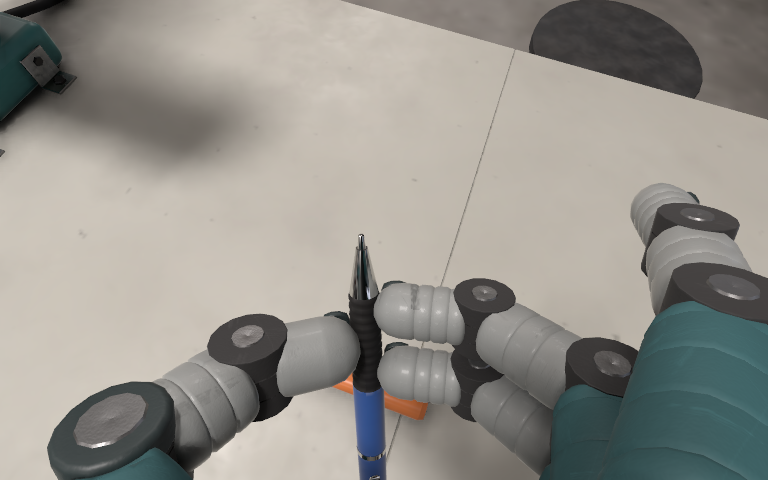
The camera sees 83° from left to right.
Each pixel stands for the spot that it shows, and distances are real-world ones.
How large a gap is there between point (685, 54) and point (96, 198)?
3.360ft

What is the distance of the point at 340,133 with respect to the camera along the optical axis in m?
0.459

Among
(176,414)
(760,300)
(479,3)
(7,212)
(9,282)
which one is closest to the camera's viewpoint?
(760,300)

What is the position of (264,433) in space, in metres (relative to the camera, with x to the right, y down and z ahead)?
(-0.090, 0.146, 0.325)

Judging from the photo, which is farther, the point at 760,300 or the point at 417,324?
the point at 417,324

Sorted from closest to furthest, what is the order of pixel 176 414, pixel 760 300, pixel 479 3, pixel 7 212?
pixel 760 300 → pixel 176 414 → pixel 7 212 → pixel 479 3

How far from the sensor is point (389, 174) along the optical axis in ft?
1.439

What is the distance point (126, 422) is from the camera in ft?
0.288

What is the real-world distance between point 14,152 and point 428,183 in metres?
0.412

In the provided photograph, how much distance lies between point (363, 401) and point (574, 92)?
48.9 centimetres

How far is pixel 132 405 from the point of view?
92 mm

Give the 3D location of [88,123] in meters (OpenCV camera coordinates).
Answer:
(-0.307, -0.121, 0.448)

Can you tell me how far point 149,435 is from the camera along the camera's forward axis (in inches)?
3.38

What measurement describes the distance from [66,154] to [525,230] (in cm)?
45.9

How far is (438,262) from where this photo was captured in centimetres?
39.7

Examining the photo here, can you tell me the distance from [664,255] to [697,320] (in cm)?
2.9

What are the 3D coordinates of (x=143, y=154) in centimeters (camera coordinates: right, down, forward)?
(-24.2, -8.6, 43.4)

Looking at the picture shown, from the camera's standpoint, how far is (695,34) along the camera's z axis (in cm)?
189.8

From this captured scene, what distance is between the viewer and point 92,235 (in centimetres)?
39.1

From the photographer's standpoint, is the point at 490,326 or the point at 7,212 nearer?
the point at 490,326

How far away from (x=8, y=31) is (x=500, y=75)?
20.51 inches

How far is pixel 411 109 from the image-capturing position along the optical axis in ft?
1.574

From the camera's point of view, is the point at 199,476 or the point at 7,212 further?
the point at 7,212
